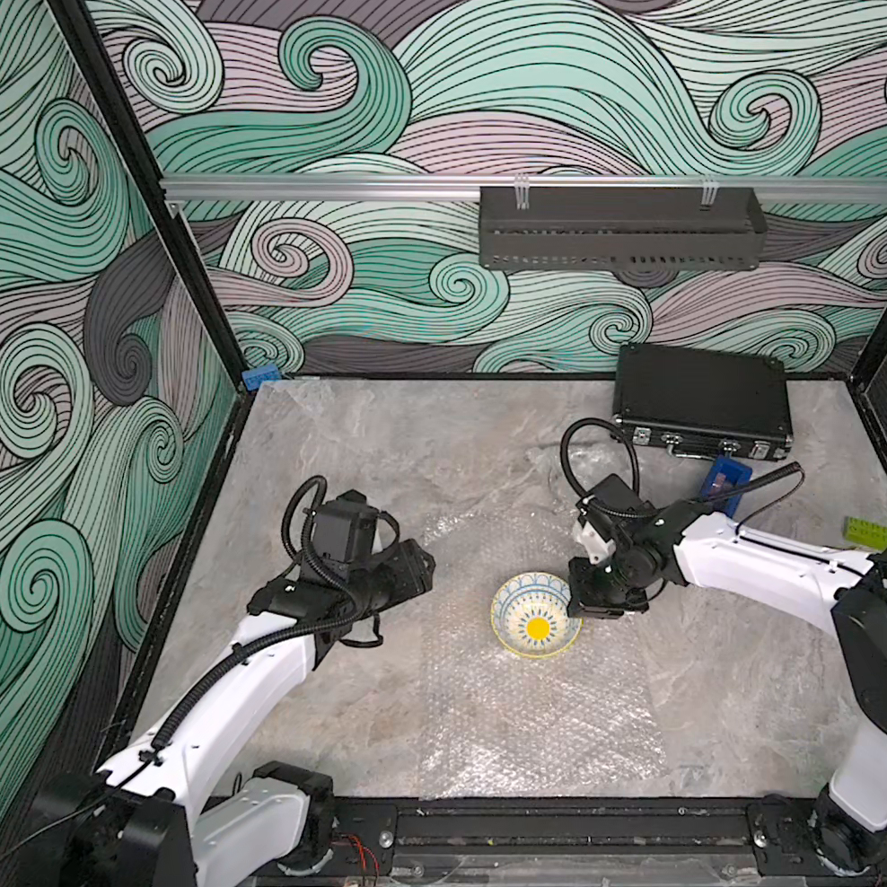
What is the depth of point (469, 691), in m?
0.861
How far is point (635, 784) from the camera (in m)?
0.792
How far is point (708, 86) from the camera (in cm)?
87.5
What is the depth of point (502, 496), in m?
1.067
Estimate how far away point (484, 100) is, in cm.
90.5
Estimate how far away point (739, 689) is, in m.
0.864
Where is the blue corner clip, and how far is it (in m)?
(253, 379), 1.244 m
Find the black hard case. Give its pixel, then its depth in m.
(695, 397), 1.158 m
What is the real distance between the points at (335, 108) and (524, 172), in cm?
28.0
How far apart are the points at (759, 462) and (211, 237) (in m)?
0.978
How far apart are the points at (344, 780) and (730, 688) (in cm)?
50.5
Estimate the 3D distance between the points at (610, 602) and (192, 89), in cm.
87.5
